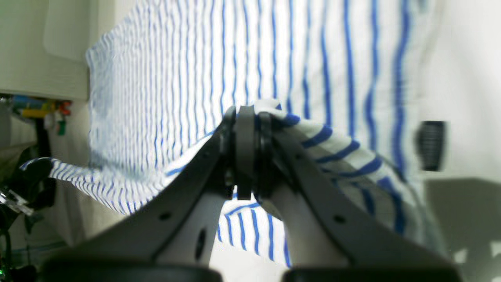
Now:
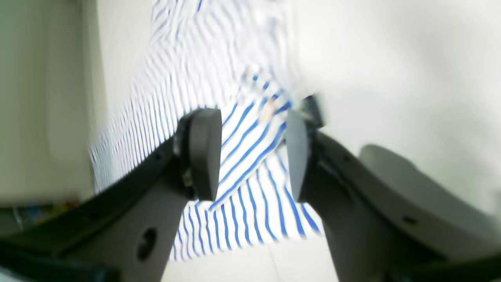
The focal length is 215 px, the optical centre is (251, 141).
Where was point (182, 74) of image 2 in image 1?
[228, 16]
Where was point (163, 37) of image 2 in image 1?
out of view
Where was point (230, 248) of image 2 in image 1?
[242, 247]
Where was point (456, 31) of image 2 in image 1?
out of view
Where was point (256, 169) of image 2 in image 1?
hidden
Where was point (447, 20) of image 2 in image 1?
out of view
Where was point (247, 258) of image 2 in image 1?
[260, 265]
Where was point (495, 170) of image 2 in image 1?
out of view
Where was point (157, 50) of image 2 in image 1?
out of view
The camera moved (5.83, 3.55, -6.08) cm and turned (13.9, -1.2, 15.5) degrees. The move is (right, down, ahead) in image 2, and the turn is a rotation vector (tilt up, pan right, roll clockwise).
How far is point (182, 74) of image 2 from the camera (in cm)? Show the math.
In image 1: (228, 16)
Lens distortion: small
Without the rotation = (228, 16) rotated by (-13.9, 1.2, -15.5) degrees = (212, 87)
Disparity in x = 212 - 182 = 30 px
Pixels from centre = 212 - 251 = -39 px
Depth = (focal length · move right - pixels from centre · move ahead) / disparity = (215 · 5.83 - (-39) · (-6.08)) / 30 = (1253.45 - 237.12) / 30 = 1016.33 / 30 = 33.9 cm
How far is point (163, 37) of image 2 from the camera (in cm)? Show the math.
In image 1: out of view, so can't triangulate
Depth by eye ≈ 38.6 cm
